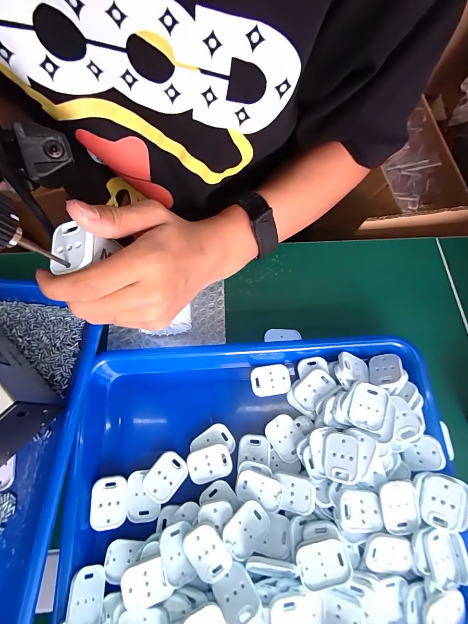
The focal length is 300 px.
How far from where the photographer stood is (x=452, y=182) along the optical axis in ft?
2.140

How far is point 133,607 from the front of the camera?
22.9 cm

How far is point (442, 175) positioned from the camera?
0.674 m

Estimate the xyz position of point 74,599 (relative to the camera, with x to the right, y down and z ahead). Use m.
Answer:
(-0.120, 0.216, 0.228)

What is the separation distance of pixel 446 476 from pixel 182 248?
29.0 cm

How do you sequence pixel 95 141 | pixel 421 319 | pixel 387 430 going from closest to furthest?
pixel 95 141, pixel 387 430, pixel 421 319

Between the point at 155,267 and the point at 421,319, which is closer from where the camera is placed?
the point at 155,267

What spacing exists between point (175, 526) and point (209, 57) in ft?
1.129

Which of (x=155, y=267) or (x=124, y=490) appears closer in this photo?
(x=155, y=267)

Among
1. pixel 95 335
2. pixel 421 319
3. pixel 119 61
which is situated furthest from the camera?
pixel 421 319

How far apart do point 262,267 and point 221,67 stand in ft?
0.671

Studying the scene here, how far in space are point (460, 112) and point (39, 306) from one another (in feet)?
3.438

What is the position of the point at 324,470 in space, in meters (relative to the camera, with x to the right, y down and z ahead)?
(0.079, 0.138, 0.264)

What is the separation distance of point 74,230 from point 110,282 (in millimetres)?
48

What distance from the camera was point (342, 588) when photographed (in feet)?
0.778

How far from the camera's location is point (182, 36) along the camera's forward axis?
0.588ft

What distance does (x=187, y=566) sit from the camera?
241 millimetres

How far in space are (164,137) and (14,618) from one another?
1.280ft

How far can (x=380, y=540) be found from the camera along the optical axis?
24.3 centimetres

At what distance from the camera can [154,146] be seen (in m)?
0.249

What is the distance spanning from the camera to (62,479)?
255mm

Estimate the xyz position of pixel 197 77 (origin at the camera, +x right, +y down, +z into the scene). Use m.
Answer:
(-0.024, -0.154, 0.198)

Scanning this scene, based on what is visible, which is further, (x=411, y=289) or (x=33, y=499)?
(x=411, y=289)
